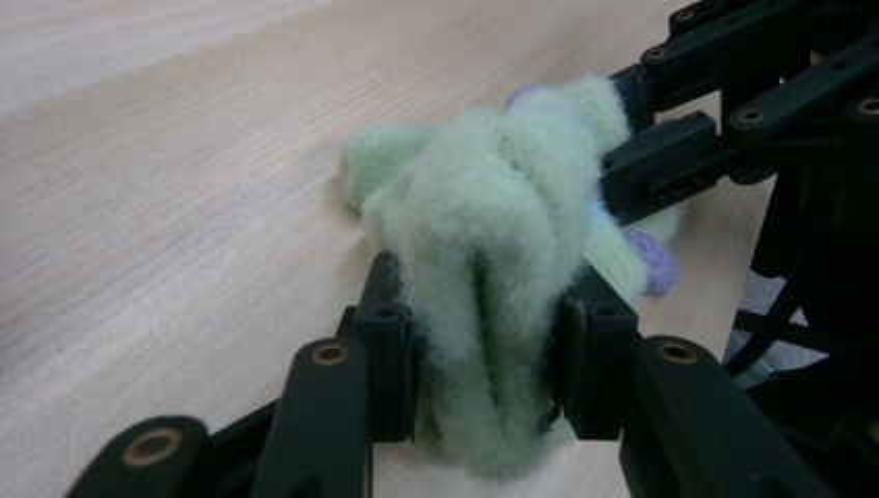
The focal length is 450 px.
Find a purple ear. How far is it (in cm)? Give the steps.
Position in the image: (645, 243)
Edge pixels: (644, 232), (665, 293)
Apparent size = √((665 − 644)² + (293 − 232)²) = 65 px
Actual size ≈ 1.5 cm
Depth = focal length × actual size / apparent size = 450 × 1.5 / 65 = 10.4 cm
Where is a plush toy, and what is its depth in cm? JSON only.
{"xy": [471, 191], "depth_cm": 7.1}
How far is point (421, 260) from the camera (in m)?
0.075
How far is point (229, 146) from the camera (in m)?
0.114
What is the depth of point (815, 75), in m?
0.111
